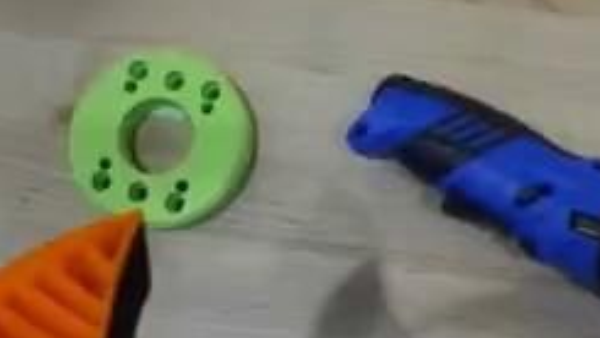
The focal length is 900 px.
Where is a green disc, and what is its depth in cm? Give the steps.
Pixel: (160, 79)
Endpoints: (74, 108), (248, 167)
Apparent span = √((248 - 74)² + (167 - 108)²) = 184 px
Real span ≈ 9.2 cm
Depth = focal length × real span / apparent span = 900 × 9.2 / 184 = 45.0 cm
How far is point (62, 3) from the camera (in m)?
0.473
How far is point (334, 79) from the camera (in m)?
0.456
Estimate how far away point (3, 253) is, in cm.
45.4
